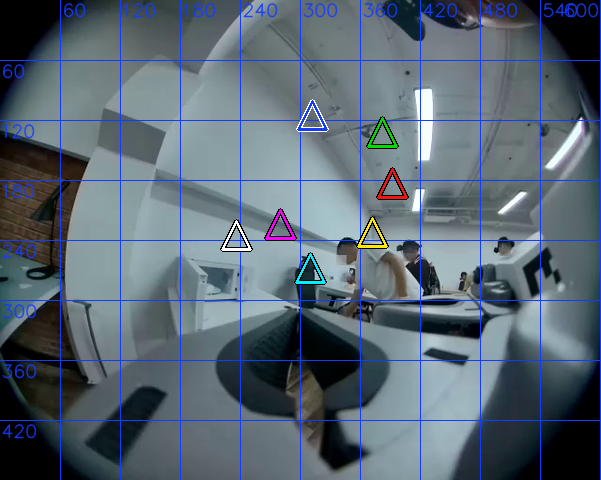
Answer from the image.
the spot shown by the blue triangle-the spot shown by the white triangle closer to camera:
the spot shown by the white triangle
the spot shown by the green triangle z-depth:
5.8 feet
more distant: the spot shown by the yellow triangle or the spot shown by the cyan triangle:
the spot shown by the yellow triangle
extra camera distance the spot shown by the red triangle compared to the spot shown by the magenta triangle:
4.5 feet
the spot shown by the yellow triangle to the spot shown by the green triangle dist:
11.0 feet
